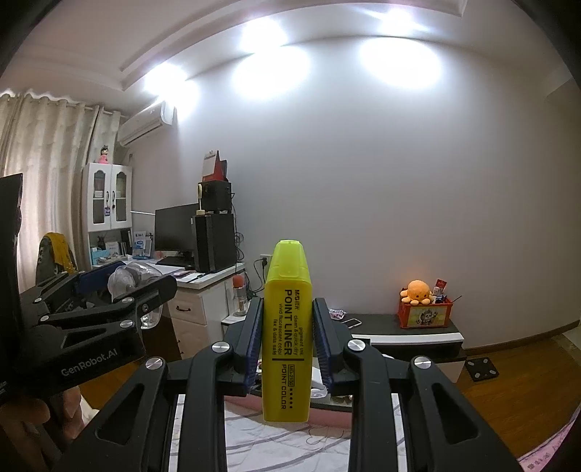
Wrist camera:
- Determine whether the spot at <412, 210> is positioned at a distance of less than 2 m from the camera.
= yep
- Please verify whether the lens is less than 0.9 m from the spot at <208, 161>.
= nope
- Is it the case that the spot at <386, 239> is closer to the camera than the spot at <256, 284>?
= yep
- The spot at <412, 210> from the spot at <256, 284>, distance in m? Just the number.
= 1.17
- how about the spot at <384, 154>, is it farther than 0.6 m from the camera
= yep
- Which sits further from the lens, the spot at <181, 182> or the spot at <231, 287>?
= spot at <181, 182>
- In three-dimensional space, how far apart are the spot at <181, 182> and the spot at <386, 239> in m? Just the number.
= 1.64
